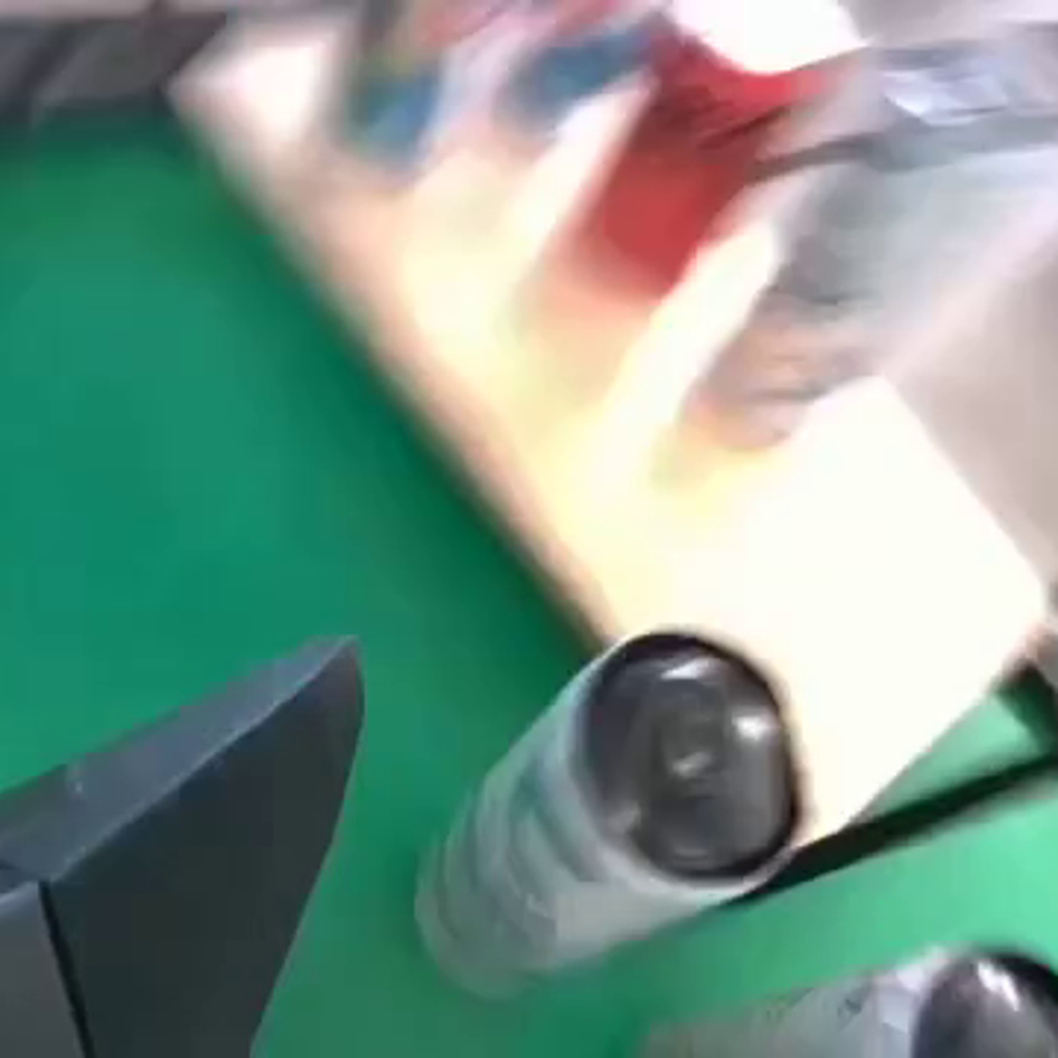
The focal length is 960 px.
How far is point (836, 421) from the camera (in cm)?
43.5
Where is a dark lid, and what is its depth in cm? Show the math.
Location: (686, 724)
Endpoints: (671, 633), (704, 878)
Span in pixels = sqrt((704 - 671)^2 + (878 - 633)^2) = 247 px
Physical span ≈ 5.1 cm
Distance = focal length * physical span / span in pixels = 960 * 5.1 / 247 = 19.8 cm
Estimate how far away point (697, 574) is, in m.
0.358
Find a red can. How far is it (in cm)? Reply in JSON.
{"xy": [745, 57], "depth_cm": 32.6}
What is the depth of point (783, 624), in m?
0.363
